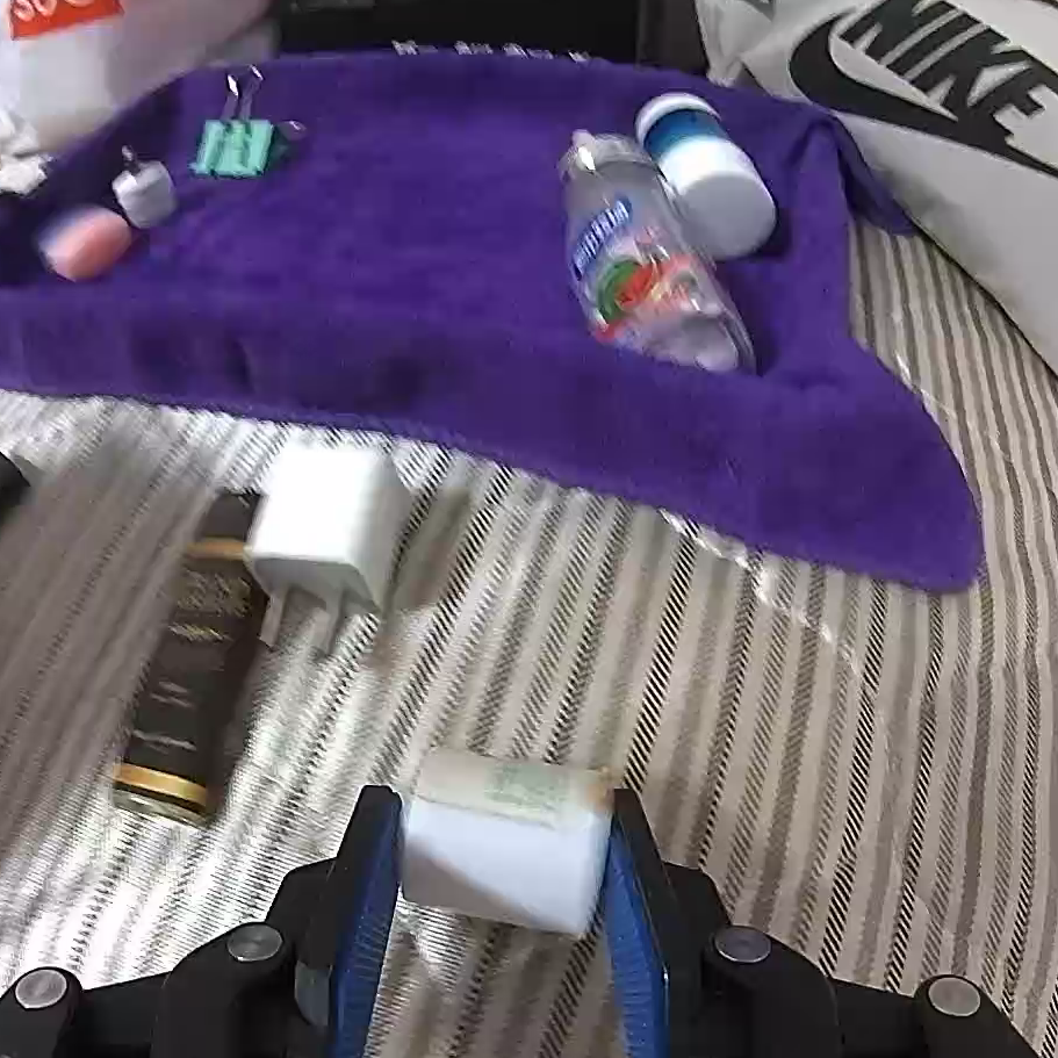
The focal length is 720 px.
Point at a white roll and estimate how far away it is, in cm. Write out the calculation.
Location: (506, 840)
Opposite edges: (492, 920), (517, 760)
Size in the image = √((517 - 492)² + (920 - 760)²) = 162 px
True size ≈ 2.5 cm
Depth = focal length · true size / size in the image = 720 · 2.5 / 162 = 11.1 cm
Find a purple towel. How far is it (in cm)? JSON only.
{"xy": [383, 283], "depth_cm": 20.7}
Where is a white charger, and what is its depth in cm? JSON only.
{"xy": [332, 515], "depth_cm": 14.0}
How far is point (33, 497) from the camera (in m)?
0.181
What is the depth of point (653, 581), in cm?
15.7
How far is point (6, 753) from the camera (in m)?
0.143
